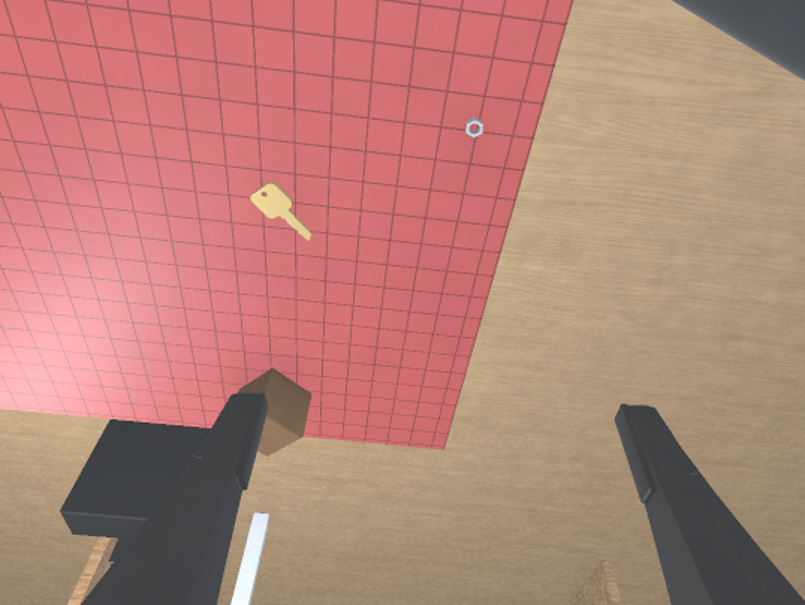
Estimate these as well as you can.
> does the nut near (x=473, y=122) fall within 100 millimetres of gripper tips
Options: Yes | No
No
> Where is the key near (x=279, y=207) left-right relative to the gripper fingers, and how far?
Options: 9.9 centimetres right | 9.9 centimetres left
9.9 centimetres left
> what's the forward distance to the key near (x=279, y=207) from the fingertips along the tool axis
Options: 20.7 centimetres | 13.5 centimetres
20.7 centimetres
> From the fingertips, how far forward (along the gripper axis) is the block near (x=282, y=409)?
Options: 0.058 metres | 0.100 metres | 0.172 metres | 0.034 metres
0.172 metres
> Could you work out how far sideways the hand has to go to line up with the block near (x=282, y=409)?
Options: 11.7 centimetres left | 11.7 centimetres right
11.7 centimetres left
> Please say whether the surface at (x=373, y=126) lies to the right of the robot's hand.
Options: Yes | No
No
